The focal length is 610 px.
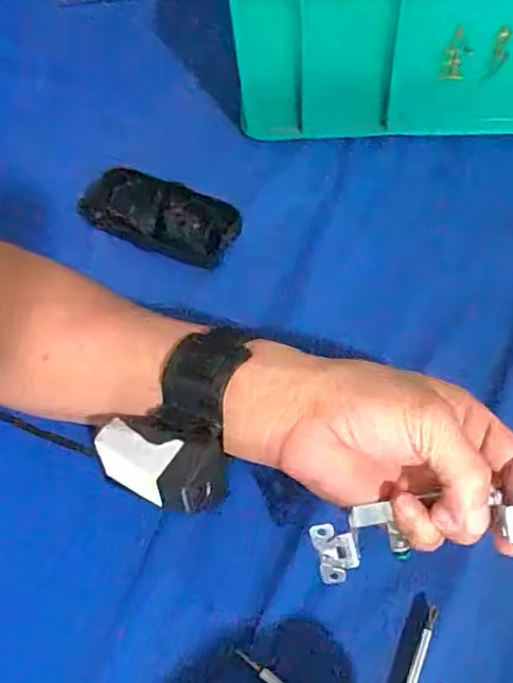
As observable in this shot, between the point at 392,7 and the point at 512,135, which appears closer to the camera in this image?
the point at 392,7

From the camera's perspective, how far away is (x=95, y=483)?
1.322ft

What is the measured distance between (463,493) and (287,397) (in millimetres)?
94

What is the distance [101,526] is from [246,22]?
35.5 centimetres

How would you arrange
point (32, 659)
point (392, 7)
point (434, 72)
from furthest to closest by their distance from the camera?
point (434, 72), point (392, 7), point (32, 659)

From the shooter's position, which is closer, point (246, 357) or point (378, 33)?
point (246, 357)

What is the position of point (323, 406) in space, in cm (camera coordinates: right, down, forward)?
(3.3, 3.2, 28.0)

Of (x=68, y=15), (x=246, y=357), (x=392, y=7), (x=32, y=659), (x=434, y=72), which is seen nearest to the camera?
(x=246, y=357)

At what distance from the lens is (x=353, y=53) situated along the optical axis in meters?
0.459

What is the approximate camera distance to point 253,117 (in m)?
0.508

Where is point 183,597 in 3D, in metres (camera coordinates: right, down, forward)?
(-0.043, 0.160, 0.363)

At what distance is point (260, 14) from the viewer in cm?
43.9

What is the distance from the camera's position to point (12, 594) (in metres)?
0.390

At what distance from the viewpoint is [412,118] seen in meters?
0.500

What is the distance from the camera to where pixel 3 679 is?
0.361 metres

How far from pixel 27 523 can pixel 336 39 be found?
0.397m

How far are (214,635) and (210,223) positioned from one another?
11.12 inches

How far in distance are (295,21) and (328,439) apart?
30.8 centimetres

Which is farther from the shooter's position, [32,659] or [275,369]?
[32,659]

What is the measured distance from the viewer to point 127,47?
2.121 ft

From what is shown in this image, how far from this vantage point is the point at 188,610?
359mm

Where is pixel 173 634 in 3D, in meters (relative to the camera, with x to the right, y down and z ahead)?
(-0.048, 0.178, 0.352)

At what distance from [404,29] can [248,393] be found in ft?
0.980
